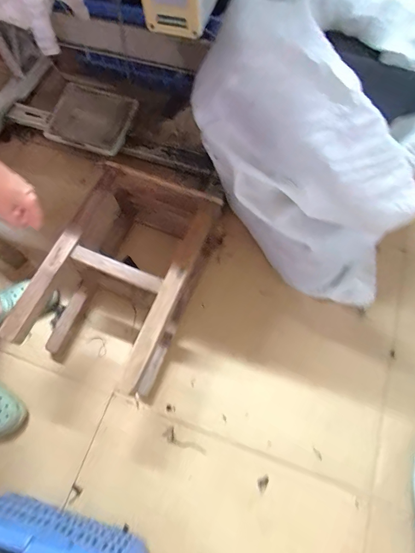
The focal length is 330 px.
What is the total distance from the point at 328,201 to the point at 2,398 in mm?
792

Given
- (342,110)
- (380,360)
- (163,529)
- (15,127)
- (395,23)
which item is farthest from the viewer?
(15,127)

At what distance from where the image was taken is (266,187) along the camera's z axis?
0.616 m

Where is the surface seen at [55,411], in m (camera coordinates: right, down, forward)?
(-0.349, 0.307, 0.786)

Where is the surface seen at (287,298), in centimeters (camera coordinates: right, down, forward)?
(20.2, 5.4, 85.3)

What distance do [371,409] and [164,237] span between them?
64.8 centimetres

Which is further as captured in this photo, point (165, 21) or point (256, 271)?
point (256, 271)

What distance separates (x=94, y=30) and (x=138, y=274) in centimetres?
73.8

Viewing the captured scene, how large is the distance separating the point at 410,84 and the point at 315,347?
23.35 inches

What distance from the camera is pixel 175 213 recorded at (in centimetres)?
80.8

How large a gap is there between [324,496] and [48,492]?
0.573m

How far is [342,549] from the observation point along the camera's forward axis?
693mm

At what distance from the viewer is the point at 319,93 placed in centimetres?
50.5

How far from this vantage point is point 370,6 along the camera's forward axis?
53.9cm

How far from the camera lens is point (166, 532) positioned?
69.5 centimetres

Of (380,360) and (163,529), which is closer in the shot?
(163,529)

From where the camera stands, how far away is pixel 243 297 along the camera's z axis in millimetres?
897

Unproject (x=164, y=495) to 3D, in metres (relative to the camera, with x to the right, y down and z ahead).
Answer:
(-0.088, 0.451, 0.718)

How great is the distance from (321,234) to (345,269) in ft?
0.594

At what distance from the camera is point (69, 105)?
982 millimetres

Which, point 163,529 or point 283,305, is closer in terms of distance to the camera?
point 163,529

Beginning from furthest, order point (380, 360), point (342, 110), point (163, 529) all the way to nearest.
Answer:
point (380, 360) > point (163, 529) > point (342, 110)

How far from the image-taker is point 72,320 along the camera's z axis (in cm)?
83.6
